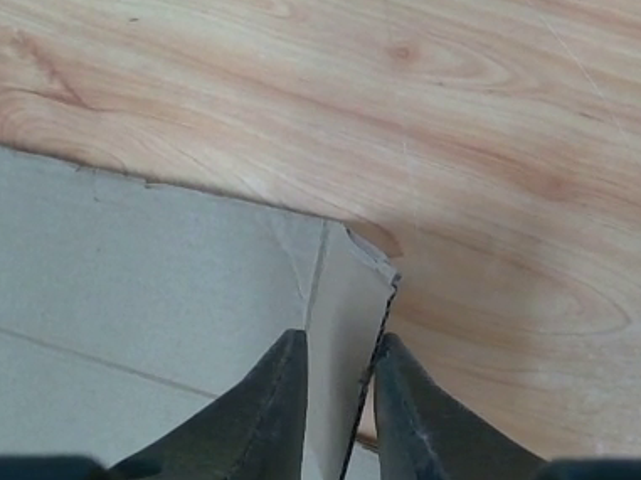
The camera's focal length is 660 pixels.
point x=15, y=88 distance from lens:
21.5 centimetres
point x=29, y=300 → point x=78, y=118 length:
6.2 centimetres
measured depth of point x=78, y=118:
20.9 centimetres
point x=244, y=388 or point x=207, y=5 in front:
Point x=244, y=388
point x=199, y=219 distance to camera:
19.9 centimetres
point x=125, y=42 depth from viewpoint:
20.3 centimetres
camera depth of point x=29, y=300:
21.8 centimetres
